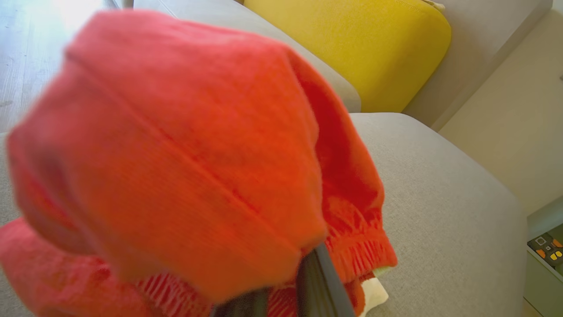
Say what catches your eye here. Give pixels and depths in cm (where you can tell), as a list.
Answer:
- ribbed cuff [356,246]
- large grey upholstered seat [439,197]: 36.4 cm
- bright red fabric clothing [176,154]

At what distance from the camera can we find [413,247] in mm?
261

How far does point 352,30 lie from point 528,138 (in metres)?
0.815

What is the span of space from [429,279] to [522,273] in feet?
0.643

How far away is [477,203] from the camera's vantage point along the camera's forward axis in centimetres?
39.5

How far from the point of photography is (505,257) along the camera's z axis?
306 mm

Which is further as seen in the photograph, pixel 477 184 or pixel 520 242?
pixel 477 184

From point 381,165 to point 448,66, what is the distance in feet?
2.460

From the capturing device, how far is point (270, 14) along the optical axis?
1119 millimetres

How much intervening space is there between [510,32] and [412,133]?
58.9 cm

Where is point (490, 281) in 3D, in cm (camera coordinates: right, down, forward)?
(26.2, 15.2, 26.2)

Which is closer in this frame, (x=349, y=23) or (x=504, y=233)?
(x=504, y=233)

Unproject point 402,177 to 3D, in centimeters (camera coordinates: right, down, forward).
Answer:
(20.8, 3.2, 37.3)

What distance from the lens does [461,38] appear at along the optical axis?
790 millimetres

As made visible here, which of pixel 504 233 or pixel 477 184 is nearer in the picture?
pixel 504 233

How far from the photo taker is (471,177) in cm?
47.1

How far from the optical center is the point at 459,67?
0.815m

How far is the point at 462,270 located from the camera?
0.849 ft
